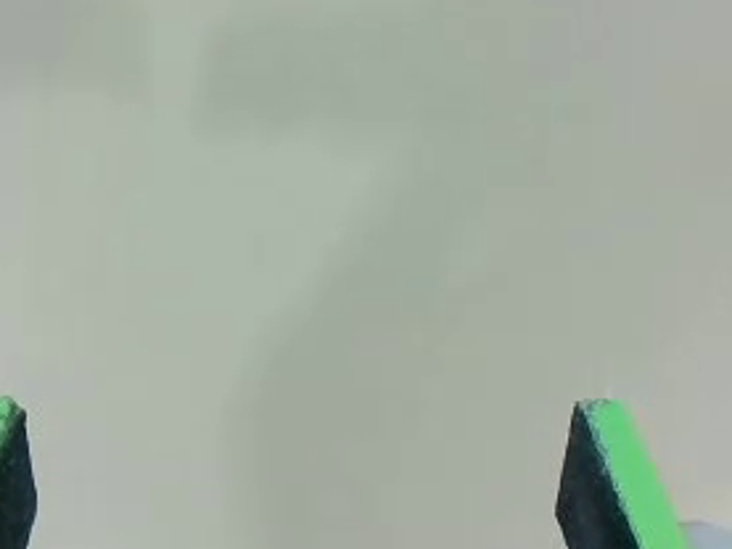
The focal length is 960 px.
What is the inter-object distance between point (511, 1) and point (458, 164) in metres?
0.05

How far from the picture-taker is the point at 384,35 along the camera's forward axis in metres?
0.28

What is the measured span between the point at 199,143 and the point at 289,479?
0.11 metres

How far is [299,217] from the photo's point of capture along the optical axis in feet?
0.93

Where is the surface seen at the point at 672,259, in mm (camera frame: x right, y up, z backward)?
(100, 3, -300)

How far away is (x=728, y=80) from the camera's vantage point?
0.29m

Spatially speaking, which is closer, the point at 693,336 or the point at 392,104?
the point at 392,104

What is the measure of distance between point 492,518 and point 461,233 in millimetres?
96

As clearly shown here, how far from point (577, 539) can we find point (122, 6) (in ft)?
0.68

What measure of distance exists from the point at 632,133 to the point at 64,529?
0.728 ft

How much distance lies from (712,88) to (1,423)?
0.25m

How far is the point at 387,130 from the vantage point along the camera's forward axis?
0.928ft

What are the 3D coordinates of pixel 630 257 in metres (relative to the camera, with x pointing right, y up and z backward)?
(0.085, 0.004, -0.298)

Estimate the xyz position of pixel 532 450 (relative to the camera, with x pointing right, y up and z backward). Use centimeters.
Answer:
(5.4, -5.8, -30.5)

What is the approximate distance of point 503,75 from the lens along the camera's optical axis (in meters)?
0.28

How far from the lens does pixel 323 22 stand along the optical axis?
0.28 metres

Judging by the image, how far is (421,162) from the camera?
286 mm

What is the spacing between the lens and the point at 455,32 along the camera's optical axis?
28.0cm

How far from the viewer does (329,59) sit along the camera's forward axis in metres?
0.28

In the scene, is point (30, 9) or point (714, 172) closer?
point (30, 9)

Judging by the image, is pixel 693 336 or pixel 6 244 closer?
pixel 6 244
